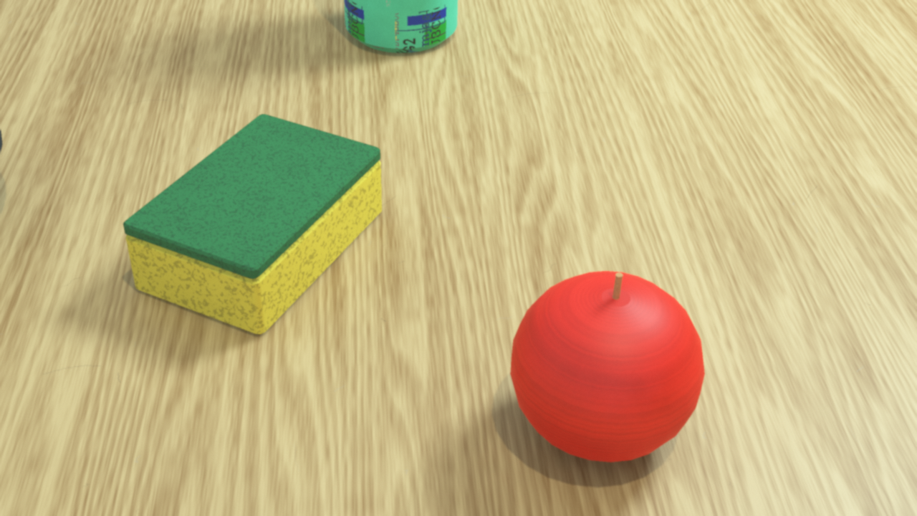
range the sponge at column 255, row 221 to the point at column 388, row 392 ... 9 cm
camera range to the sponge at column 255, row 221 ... 47 cm
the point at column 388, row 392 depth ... 44 cm
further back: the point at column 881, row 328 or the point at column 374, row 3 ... the point at column 374, row 3
